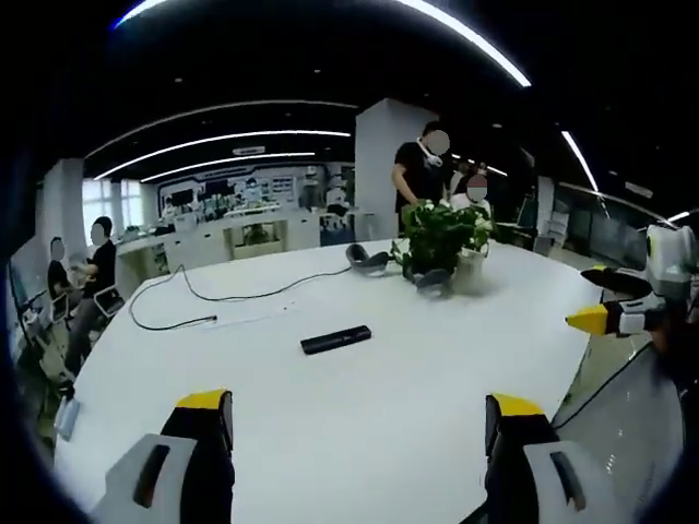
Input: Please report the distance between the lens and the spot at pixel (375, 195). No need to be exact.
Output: 309 cm.
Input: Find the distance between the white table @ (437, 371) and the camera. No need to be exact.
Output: Maybe 38 cm.
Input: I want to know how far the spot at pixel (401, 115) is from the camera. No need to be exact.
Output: It's about 249 cm away.
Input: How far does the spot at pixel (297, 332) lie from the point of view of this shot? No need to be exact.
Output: The camera is 49 cm from the spot at pixel (297, 332).
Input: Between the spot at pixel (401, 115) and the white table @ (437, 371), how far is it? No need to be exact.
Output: About 320 cm, straight-line.
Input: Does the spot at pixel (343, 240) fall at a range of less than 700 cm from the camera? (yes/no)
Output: Yes.
